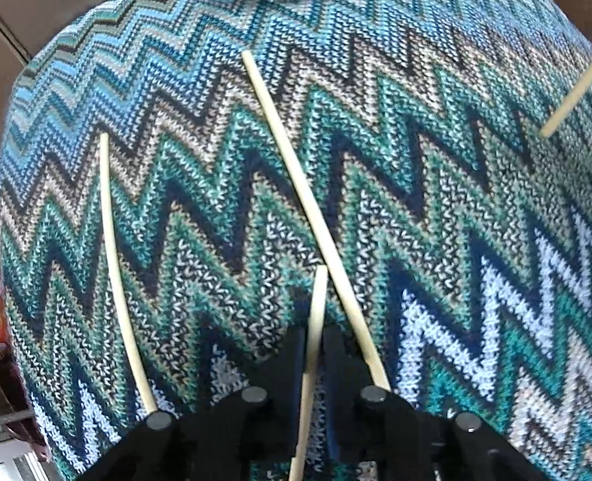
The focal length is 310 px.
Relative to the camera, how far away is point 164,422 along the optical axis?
6.4 centimetres

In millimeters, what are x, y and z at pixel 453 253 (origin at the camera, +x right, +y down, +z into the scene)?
(71, 6, 126)

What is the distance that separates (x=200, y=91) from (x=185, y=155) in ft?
0.137

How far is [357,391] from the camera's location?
0.264 feet

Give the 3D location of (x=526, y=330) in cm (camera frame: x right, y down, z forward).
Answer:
(11.2, 4.3, 11.5)

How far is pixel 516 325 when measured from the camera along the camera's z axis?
116mm

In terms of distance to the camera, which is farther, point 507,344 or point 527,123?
point 527,123

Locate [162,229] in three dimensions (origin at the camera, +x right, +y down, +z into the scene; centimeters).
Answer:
(-6.2, -0.6, 13.3)

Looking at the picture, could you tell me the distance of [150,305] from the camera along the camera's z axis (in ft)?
0.408

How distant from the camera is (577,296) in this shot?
0.383ft

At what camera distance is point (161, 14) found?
0.177 metres

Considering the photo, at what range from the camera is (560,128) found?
5.69 inches

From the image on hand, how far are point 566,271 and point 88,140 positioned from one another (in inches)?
11.22

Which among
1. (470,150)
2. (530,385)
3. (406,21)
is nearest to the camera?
(530,385)

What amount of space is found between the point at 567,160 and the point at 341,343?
18.7 cm

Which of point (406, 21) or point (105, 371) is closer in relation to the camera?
point (105, 371)

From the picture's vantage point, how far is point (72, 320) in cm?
12.2

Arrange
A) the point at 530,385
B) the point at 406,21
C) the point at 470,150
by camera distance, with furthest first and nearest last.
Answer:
1. the point at 406,21
2. the point at 470,150
3. the point at 530,385

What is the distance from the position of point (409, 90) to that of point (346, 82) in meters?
0.036

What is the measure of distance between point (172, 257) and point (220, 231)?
0.081 ft

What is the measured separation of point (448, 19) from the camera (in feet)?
0.552

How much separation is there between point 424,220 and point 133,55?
214 millimetres
